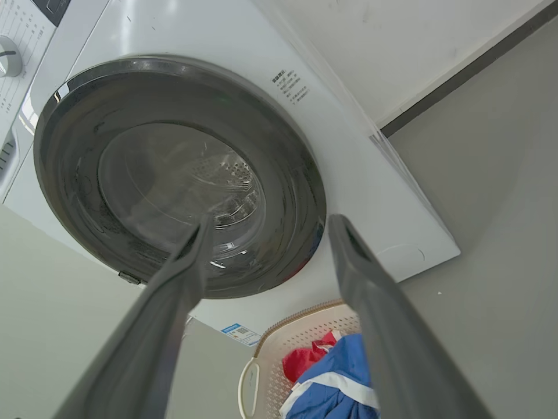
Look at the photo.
| the point at (482, 325) observed depth (centimeters) | 49.9 |
| the point at (459, 202) depth (centimeters) | 68.1 |
| direct distance the point at (151, 169)–the point at (450, 94) (centimeters) | 94.2 |
| the point at (450, 94) camera range (centimeters) | 93.7 |
| depth to the point at (151, 169) (centimeters) | 50.7 |
| farther from viewpoint the point at (242, 221) vs the point at (526, 43) | point at (526, 43) |
| distance from the point at (242, 221) to the point at (459, 202) (centimeters) | 50.7 |
| camera depth of the point at (293, 375) (centimeters) | 63.5 |
